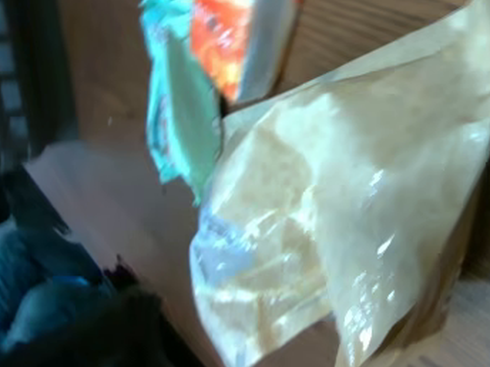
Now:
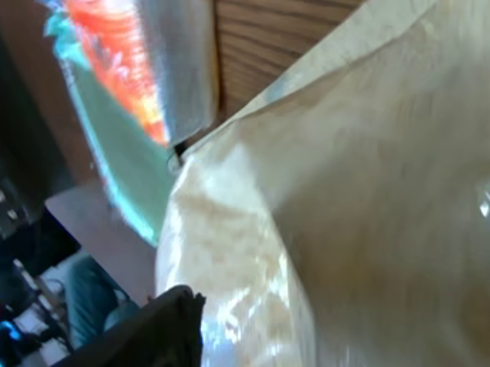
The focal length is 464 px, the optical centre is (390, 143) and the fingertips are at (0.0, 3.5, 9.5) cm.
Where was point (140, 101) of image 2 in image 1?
[227, 66]
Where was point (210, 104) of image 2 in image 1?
[270, 81]
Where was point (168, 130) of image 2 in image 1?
[240, 90]
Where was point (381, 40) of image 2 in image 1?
[416, 56]
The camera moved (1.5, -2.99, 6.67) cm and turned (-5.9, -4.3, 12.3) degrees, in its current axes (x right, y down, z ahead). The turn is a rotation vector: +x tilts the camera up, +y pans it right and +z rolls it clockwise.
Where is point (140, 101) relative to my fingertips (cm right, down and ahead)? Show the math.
Same point in image 1: (227, 66)
Lens distortion: small
With the camera's turn undone = (227, 66) rotated by (5.9, 4.3, -12.3) degrees = (245, 52)
Parallax in x = 245 − 140 = 105 px
Pixels from centre = 245 − 390 = -145 px
Depth = (focal length × move right − pixels from centre × move ahead) / parallax = (464 × 1.5 − (-145) × 6.67) / 105 = (696 − (-967.15)) / 105 = 1663.15 / 105 = 15.8 cm
Right of the camera = (x − centre x) × depth / focal length = (140 − 390) × 15.8 / 464 = -8.5 cm
Down from the camera = (y − centre y) × depth / focal length = (101 − 143) × 15.8 / 464 = -1.4 cm
Offset = (right, down, depth) − fingertips = (-8.5, -1.4, 15.8) − (0.0, 3.5, 9.5) = (-8.5, -4.9, 6.3) cm
Is that point where the fingertips would close? no
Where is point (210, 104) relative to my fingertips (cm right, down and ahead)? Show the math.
Same point in image 1: (270, 81)
Lens distortion: small
With the camera's turn undone = (270, 81) rotated by (5.9, 4.3, -12.3) degrees = (289, 57)
Parallax in x = 289 − 210 = 79 px
Pixels from centre = 289 − 390 = -101 px
Depth = (focal length × move right − pixels from centre × move ahead) / parallax = (464 × 1.5 − (-101) × 6.67) / 79 = (696 − (-673.67)) / 79 = 1369.67 / 79 = 17.3 cm
Right of the camera = (x − centre x) × depth / focal length = (210 − 390) × 17.3 / 464 = -6.7 cm
Down from the camera = (y − centre y) × depth / focal length = (104 − 143) × 17.3 / 464 = -1.5 cm
Offset = (right, down, depth) − fingertips = (-6.7, -1.5, 17.3) − (0.0, 3.5, 9.5) = (-6.7, -5.0, 7.8) cm
Is that point where the fingertips would close? no
